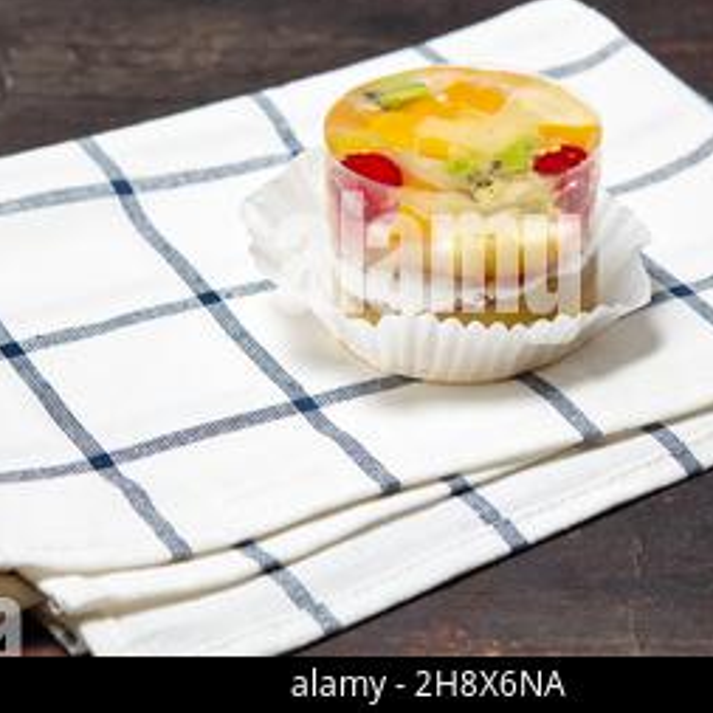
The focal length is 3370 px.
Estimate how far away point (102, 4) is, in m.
1.074
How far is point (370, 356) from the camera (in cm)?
86.9
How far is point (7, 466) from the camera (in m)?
0.829
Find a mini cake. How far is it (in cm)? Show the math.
Position in the image: (463, 195)
Edge pixels: (328, 170), (590, 221)
Size in the image = sqrt((590 - 328)**2 + (221 - 170)**2) = 267 px
Real size ~ 6.8 cm
Depth = focal length * real size / size in the image = 3370 * 6.8 / 267 = 85.8 cm
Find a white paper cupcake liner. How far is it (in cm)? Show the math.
Position in the image: (429, 333)
Edge pixels: (255, 257), (643, 305)
Size in the image = sqrt((643 - 255)**2 + (305 - 257)**2) = 391 px
Real size ~ 10.3 cm
Depth = focal length * real size / size in the image = 3370 * 10.3 / 391 = 88.8 cm
